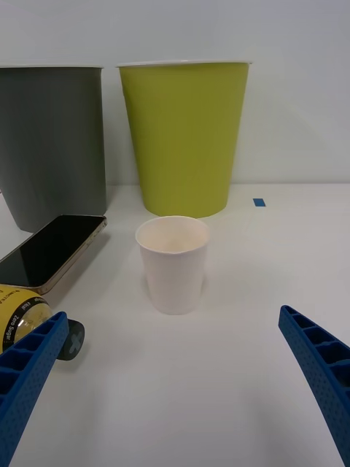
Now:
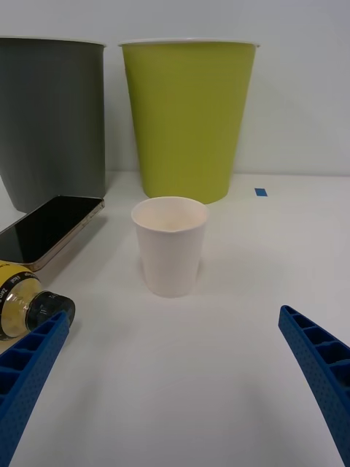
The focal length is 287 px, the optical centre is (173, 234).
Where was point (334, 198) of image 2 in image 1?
[331, 206]
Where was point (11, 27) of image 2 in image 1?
[10, 52]
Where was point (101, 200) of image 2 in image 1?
[104, 218]
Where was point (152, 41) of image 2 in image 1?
[149, 65]
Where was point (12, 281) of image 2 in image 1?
[23, 307]
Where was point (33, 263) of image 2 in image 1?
[41, 286]
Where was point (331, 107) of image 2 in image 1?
[324, 117]
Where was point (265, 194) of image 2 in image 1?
[264, 204]
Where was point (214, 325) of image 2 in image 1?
[220, 341]
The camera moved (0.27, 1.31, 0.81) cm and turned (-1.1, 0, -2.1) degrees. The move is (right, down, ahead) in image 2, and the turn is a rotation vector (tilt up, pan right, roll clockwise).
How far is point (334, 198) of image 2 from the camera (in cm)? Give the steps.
Match in image 1: (331, 206)
Lens distortion: small
With the camera's turn undone = (331, 206) rotated by (1.1, 0, 2.1) degrees = (332, 206)
Shift in y = 206 - 198 = 8 px, too small to triangulate
Depth by eye: about 50.0 cm
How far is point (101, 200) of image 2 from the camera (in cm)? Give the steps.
Match in image 1: (104, 218)
Lens distortion: small
With the camera's turn undone = (104, 218) rotated by (1.1, 0, 2.1) degrees = (105, 210)
Shift in y = 210 - 200 = 10 px
Pixels from centre = 210 - 234 = -24 px
Depth = (focal length * move down - pixels from centre * move ahead) / shift = (287 * 1.31 - (-24) * 0.81) / 10 = (375.97 - (-19.44)) / 10 = 395.41 / 10 = 39.5 cm
